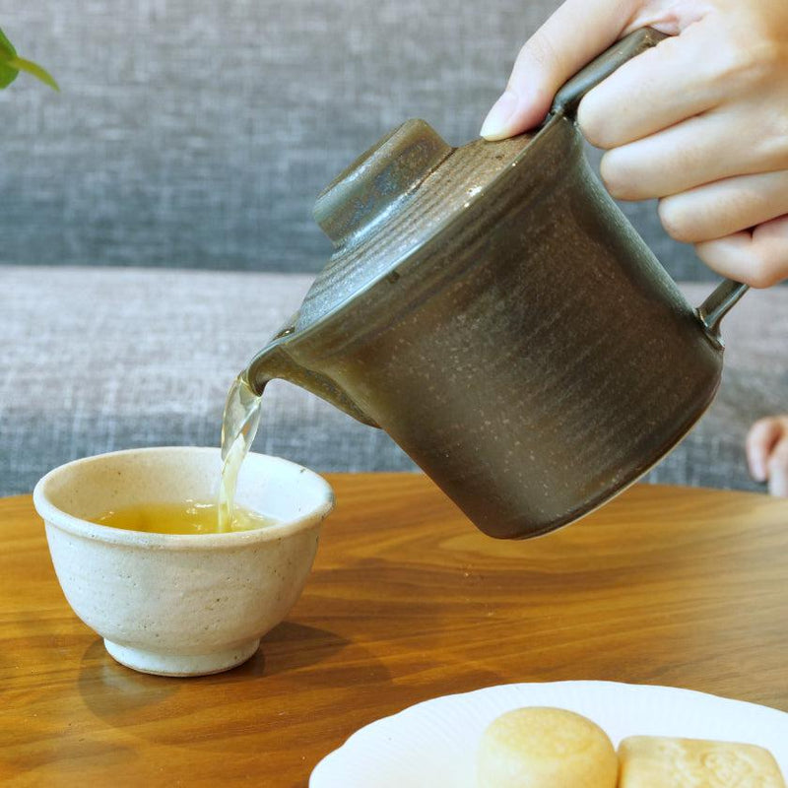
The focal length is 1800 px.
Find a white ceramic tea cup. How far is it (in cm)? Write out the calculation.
Position in the image: (180, 570)
Edges: (50, 550), (313, 558)
Apparent size = √((313 − 50)² + (558 − 550)²) = 263 px
Physical size ≈ 8.2 cm
Distance = focal length × physical size ÷ apparent size = 1800 × 8.2 ÷ 263 = 56.1 cm
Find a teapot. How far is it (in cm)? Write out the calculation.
Position in the image: (501, 320)
Edges: (336, 178), (663, 454)
Apparent size = √((663 − 336)² + (454 − 178)²) = 428 px
Physical size ≈ 12.7 cm
Distance = focal length × physical size ÷ apparent size = 1800 × 12.7 ÷ 428 = 53.4 cm
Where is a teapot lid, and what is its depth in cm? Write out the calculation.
Position in the image: (397, 207)
Edges: (293, 327), (533, 134)
Apparent size = √((533 − 293)² + (327 − 134)²) = 308 px
Physical size ≈ 9.2 cm
Distance = focal length × physical size ÷ apparent size = 1800 × 9.2 ÷ 308 = 53.8 cm
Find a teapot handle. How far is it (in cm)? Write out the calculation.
Position in the image: (568, 110)
Edges: (598, 57), (719, 341)
Apparent size = √((719 − 598)² + (341 − 57)²) = 309 px
Physical size ≈ 9.2 cm
Distance = focal length × physical size ÷ apparent size = 1800 × 9.2 ÷ 309 = 53.6 cm
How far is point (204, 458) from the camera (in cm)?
63.4
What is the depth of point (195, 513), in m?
0.628
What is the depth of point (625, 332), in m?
0.541
